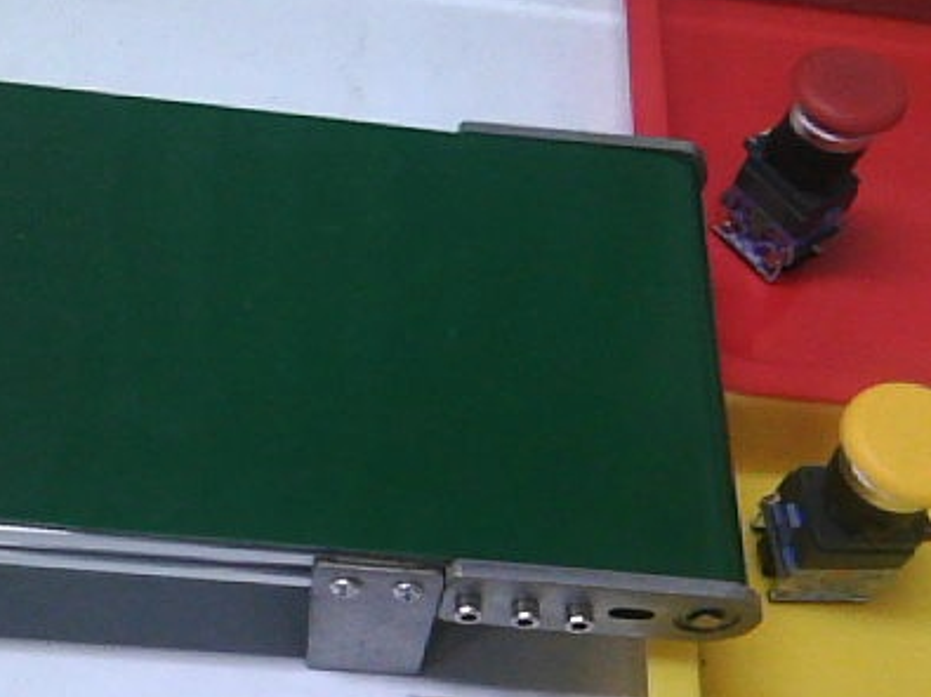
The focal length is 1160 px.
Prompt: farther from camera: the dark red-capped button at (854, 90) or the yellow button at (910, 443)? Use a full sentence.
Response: Of the dark red-capped button at (854, 90) and the yellow button at (910, 443), the more remote from the camera is the dark red-capped button.

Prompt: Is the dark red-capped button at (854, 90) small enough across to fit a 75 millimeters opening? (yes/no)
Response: yes

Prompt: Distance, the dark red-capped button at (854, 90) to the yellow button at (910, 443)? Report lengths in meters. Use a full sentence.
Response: In the real scene, the dark red-capped button at (854, 90) and the yellow button at (910, 443) are separated by 0.134 meters, point to point.

